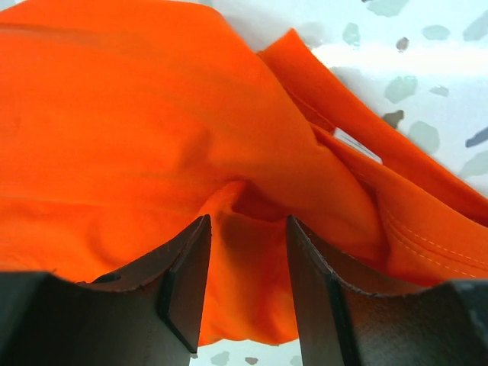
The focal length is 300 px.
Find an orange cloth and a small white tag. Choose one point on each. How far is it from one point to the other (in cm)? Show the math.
Orange cloth: at (145, 121), depth: about 15.6 cm
Small white tag: at (339, 133), depth: about 14.8 cm
Offset across the image: about 9.9 cm
Depth offset = 15.6 - 14.8 = 0.8 cm
Straight-line distance = sqrt(offset across the image^2 + depth offset^2) = sqrt(9.9^2 + 0.8^2) = 9.9 cm
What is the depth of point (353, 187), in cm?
14.4
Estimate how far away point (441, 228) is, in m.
0.130
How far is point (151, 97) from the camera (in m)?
0.149
